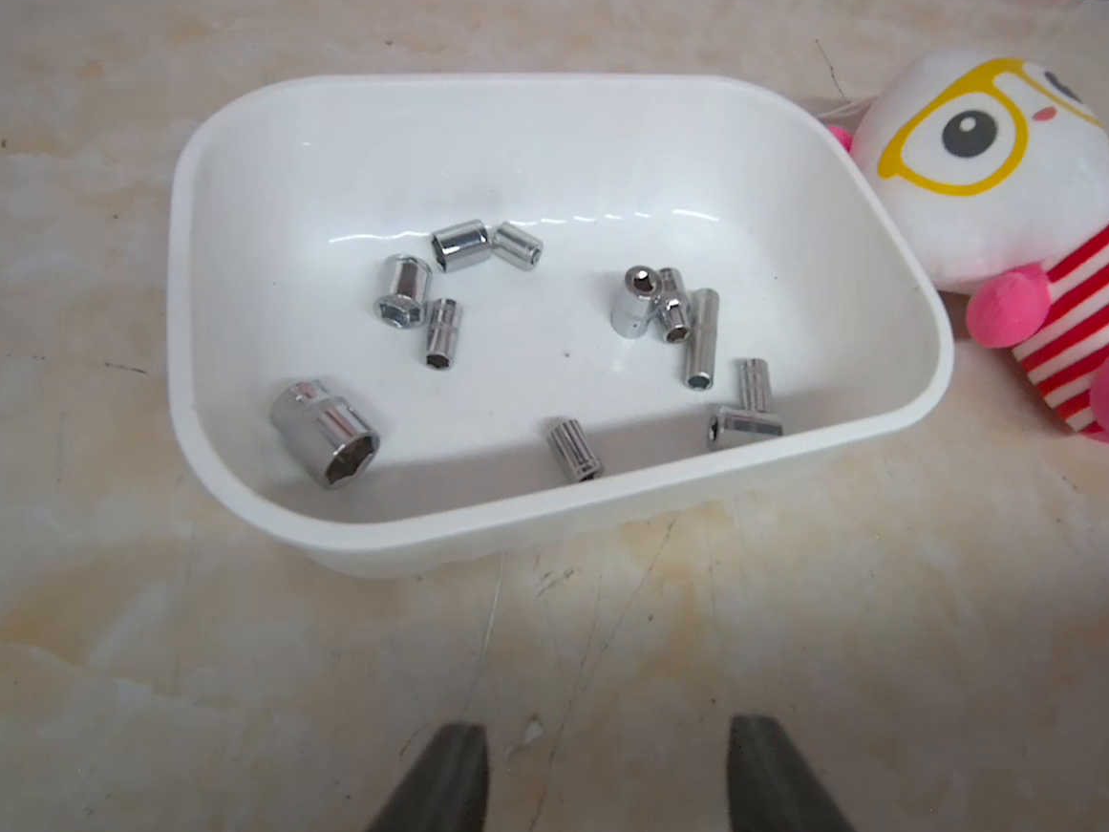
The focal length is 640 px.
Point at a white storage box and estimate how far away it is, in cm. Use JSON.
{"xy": [572, 148], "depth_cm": 27.8}
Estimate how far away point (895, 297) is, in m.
0.248
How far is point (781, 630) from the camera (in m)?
0.231
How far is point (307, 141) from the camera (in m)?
0.234
